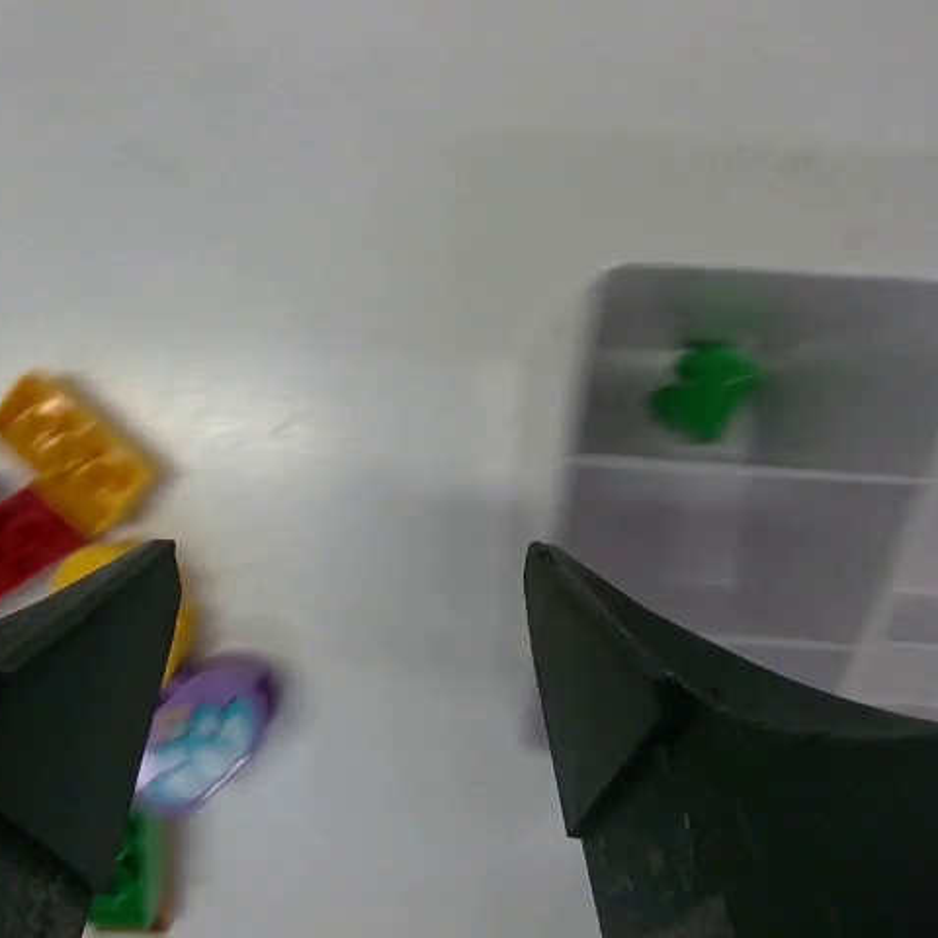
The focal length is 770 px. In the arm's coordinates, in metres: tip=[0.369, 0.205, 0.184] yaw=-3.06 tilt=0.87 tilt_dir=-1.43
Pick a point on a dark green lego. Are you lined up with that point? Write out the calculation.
Dark green lego: at (720, 380)
Where the gripper would land, going straight down: (395, 508)
Offset right in the picture ≈ 0.120 m
Offset up in the picture ≈ 0.050 m
Picture right, in the arm's axes = (cos(yaw), sin(yaw)) = (cos(-3.06), sin(-3.06)) = (-0.997, -0.082)
Picture up, in the arm's axes = (-sin(yaw), cos(yaw)) = (0.082, -0.997)
Move = offset right · picture right + offset up · picture up = 0.120 · (-0.997, -0.082) + 0.050 · (0.082, -0.997) = (-0.116, -0.060) m
Goal = tip + move = (0.369, 0.205) + (-0.116, -0.060) = (0.253, 0.145) m
Distance to move = √((-0.116)² + (-0.060)²) = 0.131 m
Lined up (within 0.02 m)? 0.131 ≥ 0.02, so no
